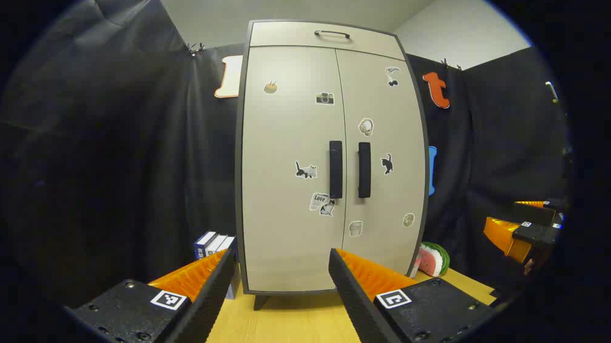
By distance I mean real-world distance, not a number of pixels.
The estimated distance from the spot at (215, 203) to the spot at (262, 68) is 72cm.
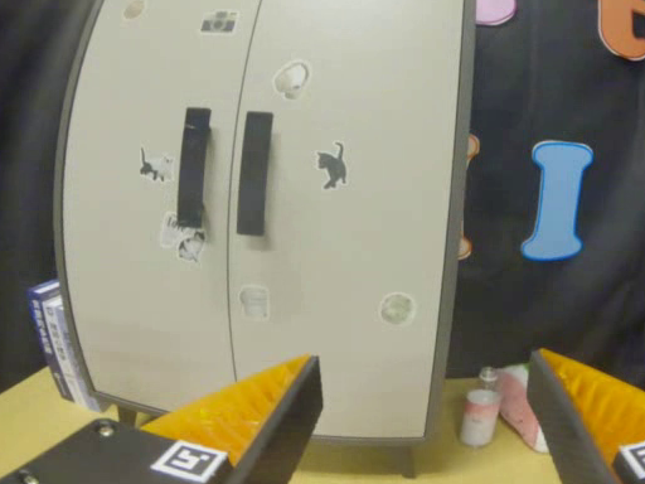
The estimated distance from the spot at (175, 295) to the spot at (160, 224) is 10cm.
